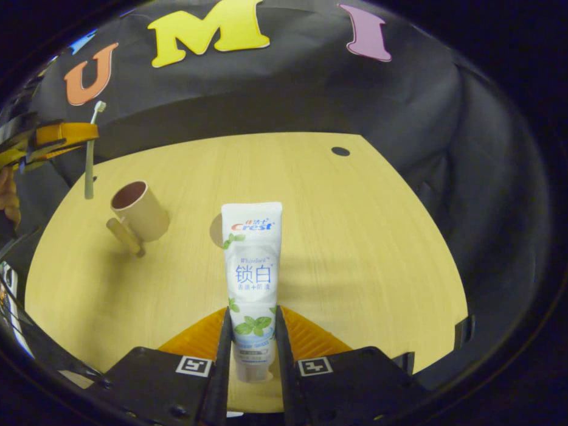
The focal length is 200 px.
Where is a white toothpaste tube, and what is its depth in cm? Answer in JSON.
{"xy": [249, 219], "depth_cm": 11.2}
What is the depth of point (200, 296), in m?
0.25
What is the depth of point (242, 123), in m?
0.57
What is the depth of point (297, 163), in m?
0.45
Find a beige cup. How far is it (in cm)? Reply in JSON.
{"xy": [143, 218], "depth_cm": 28.7}
